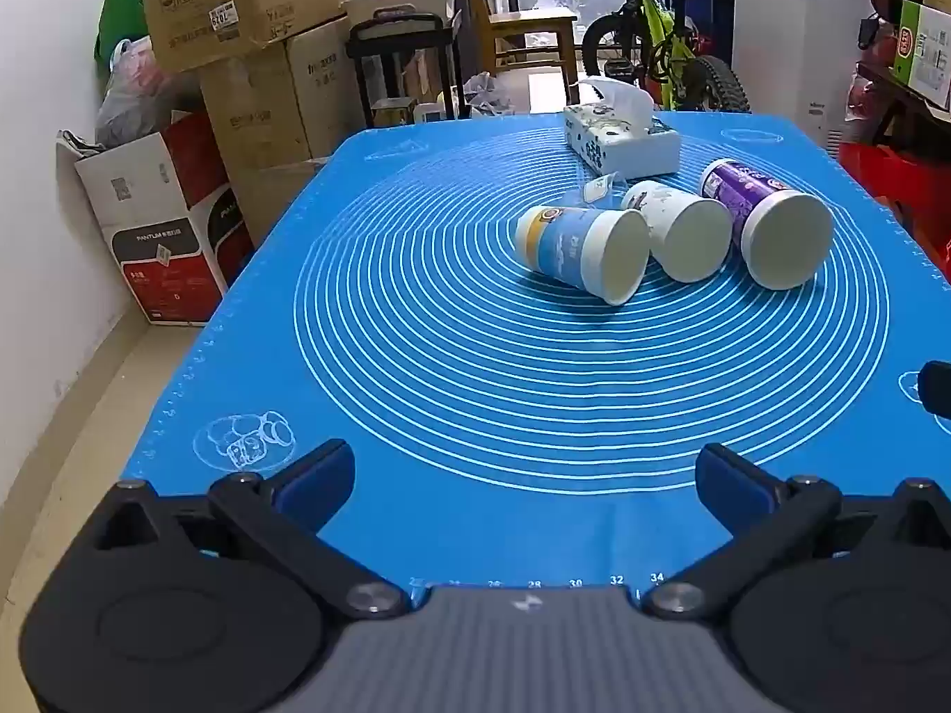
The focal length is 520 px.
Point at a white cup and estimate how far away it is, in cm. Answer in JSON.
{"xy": [691, 230], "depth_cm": 36.3}
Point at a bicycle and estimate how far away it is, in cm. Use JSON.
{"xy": [684, 76], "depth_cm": 102.5}
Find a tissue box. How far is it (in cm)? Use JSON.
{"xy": [602, 139], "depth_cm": 50.4}
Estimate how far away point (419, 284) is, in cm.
41.7
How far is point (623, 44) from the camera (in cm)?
150.3
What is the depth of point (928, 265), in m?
0.385
